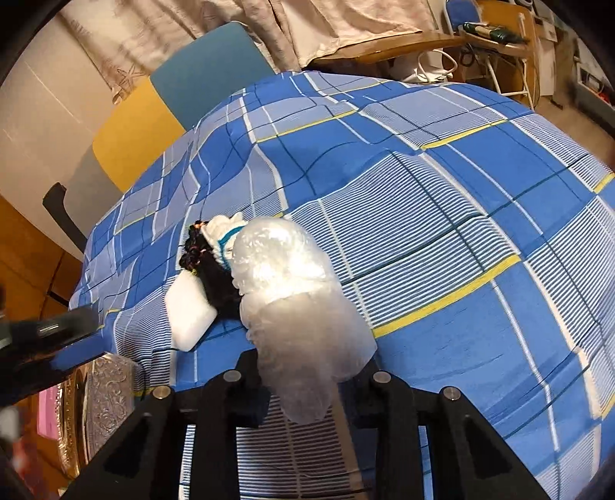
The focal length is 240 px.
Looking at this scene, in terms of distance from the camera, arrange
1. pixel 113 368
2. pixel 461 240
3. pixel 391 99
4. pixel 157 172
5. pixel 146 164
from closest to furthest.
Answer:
pixel 461 240
pixel 113 368
pixel 391 99
pixel 157 172
pixel 146 164

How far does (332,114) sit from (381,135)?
0.375 feet

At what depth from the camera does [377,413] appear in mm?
67

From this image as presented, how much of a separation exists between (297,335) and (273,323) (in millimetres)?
10

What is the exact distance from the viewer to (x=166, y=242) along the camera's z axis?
14.24 inches

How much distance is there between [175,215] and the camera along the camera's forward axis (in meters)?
0.457

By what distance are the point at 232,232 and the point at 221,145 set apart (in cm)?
29.1

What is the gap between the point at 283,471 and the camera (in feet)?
0.411

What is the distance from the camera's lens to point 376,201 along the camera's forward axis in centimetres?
21.0

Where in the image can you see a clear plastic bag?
[296,304]

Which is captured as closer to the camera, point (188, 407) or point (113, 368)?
point (188, 407)

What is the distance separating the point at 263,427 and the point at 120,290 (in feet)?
1.352

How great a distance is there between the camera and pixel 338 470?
0.114m

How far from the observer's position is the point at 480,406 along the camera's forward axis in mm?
98

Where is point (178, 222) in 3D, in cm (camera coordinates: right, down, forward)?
(-23.0, -8.4, 38.1)

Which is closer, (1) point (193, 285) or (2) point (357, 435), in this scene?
(2) point (357, 435)

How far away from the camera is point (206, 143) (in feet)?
1.365

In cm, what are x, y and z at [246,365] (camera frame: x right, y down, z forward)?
(-2.4, 4.0, 9.0)
